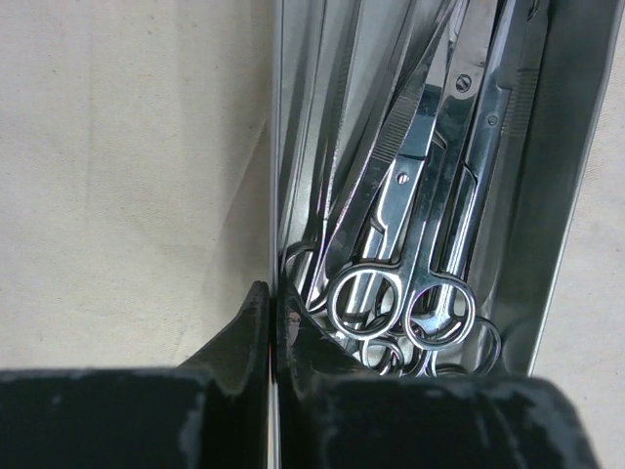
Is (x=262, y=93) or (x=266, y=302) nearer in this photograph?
(x=266, y=302)

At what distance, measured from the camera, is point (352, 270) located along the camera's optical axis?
6.01 inches

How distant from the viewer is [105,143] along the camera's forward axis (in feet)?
0.459

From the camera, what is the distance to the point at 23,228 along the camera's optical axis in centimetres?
14.7

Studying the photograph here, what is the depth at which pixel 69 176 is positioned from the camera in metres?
0.143

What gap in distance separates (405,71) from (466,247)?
66mm

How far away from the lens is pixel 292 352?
0.275ft

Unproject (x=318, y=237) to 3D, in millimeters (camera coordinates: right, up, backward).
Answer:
(2, -1, -151)

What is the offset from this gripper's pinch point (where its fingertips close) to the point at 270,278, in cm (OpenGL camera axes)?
(-0.2, 0.3, -0.3)

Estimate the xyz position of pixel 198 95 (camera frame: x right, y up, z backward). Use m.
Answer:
(-0.038, 0.046, -0.137)

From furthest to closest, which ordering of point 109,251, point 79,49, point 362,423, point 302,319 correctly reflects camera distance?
point 109,251
point 79,49
point 302,319
point 362,423

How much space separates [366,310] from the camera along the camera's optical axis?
6.18 inches

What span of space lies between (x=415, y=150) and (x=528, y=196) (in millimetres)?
47

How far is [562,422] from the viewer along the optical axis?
0.108ft

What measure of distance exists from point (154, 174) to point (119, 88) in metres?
0.030

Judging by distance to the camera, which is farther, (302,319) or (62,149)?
(62,149)

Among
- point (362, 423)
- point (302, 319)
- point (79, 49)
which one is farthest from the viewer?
point (79, 49)

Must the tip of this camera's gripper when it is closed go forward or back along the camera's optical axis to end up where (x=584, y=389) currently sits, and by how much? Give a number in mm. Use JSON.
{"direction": "forward", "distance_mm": 44}

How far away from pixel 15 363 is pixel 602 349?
247 millimetres

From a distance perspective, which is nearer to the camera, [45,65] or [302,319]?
[302,319]

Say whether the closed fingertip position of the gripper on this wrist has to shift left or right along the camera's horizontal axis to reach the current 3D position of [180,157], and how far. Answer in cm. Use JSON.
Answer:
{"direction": "left", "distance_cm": 3.3}

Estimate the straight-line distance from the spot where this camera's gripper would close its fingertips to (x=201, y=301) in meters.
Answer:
0.034

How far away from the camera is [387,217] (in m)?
0.149

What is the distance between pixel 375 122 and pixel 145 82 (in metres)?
0.077

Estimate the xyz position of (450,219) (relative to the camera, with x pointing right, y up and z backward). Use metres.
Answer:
(0.049, 0.005, -0.153)

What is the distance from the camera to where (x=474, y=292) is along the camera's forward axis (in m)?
0.167

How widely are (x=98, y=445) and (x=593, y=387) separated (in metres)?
0.220
